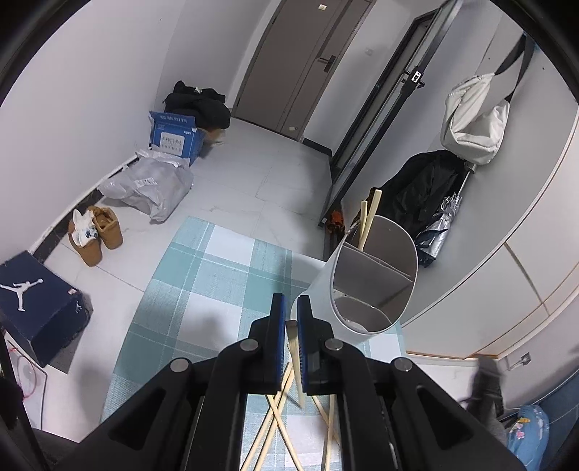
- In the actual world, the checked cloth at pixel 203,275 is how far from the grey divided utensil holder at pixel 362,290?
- 0.217 meters
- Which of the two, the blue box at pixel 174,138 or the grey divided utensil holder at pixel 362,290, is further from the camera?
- The blue box
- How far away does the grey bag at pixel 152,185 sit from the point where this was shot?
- 0.772 meters
